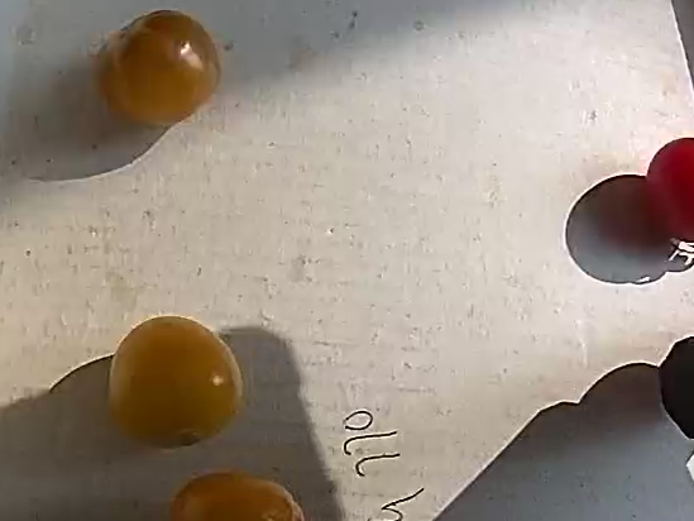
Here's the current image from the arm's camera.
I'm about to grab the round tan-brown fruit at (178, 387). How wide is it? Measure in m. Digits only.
0.021

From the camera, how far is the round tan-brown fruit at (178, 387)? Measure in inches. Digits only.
4.8

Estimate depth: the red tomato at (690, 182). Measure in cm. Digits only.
13.7

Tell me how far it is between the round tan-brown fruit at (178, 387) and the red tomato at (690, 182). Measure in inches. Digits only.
4.3

